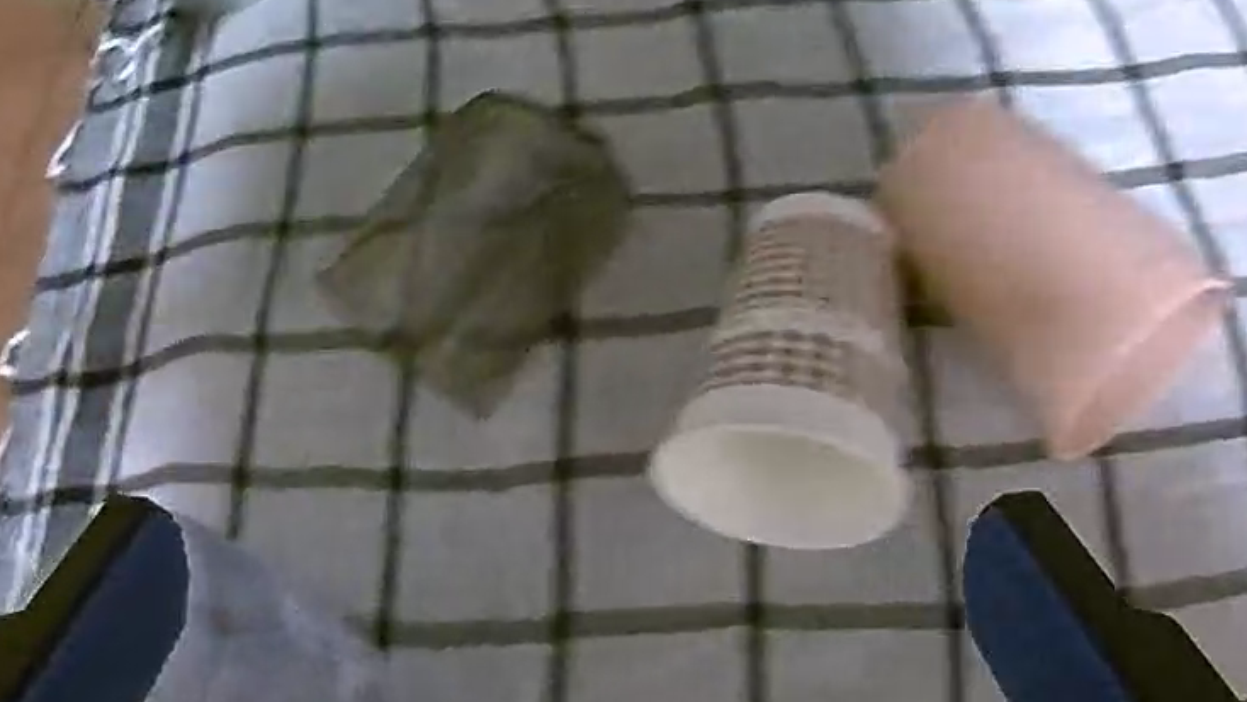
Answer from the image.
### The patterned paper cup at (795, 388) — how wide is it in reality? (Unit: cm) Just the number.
6

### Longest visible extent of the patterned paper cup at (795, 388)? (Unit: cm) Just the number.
11

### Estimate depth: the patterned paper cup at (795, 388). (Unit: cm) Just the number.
27

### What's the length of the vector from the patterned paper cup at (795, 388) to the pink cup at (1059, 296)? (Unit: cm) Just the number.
8

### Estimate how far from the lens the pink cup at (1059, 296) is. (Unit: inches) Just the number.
11

